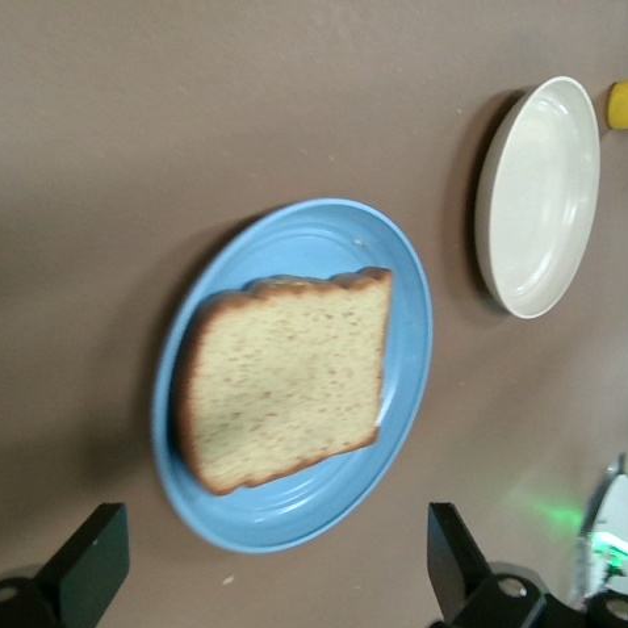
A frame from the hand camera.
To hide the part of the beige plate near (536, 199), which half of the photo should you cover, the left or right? right
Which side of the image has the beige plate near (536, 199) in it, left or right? right
